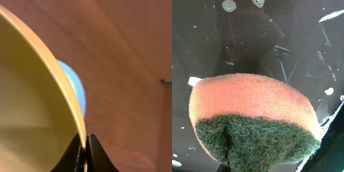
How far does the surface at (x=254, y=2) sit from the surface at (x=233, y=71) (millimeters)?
about 47 millimetres
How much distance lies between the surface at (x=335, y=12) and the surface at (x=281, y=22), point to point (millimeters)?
about 31 millimetres
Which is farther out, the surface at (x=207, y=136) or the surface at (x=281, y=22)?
the surface at (x=281, y=22)
